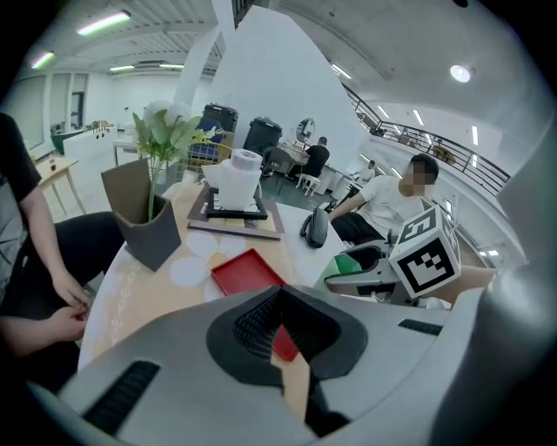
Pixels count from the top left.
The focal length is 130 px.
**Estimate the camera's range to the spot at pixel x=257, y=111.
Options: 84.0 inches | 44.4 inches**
84.0 inches

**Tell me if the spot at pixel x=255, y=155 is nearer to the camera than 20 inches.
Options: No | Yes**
Yes

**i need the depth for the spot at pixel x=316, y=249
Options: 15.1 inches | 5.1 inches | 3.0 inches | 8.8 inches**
15.1 inches

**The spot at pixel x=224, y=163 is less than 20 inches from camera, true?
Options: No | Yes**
Yes

